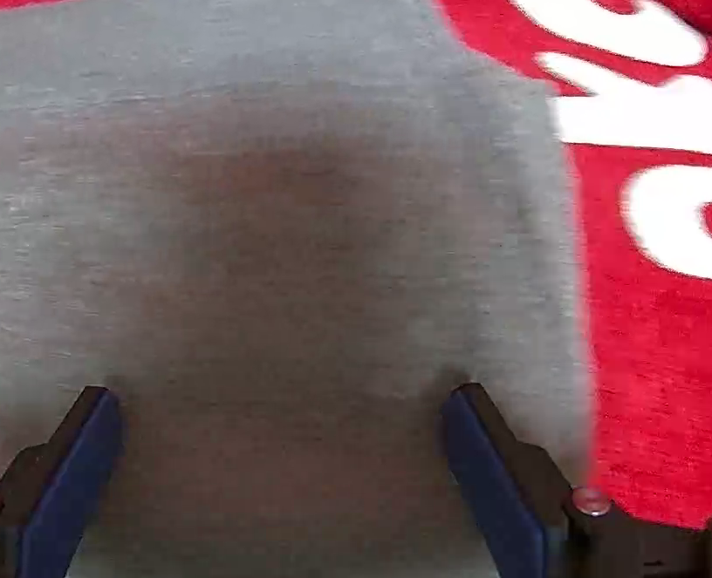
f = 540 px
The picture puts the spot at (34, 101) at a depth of 17.7 cm.
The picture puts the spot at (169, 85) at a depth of 18.1 cm.
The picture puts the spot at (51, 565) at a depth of 6.8 cm.
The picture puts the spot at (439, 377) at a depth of 12.8 cm.
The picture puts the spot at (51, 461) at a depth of 8.1 cm.
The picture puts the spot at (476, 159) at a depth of 16.2 cm.
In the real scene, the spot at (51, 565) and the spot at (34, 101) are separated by 18.1 cm, point to point.
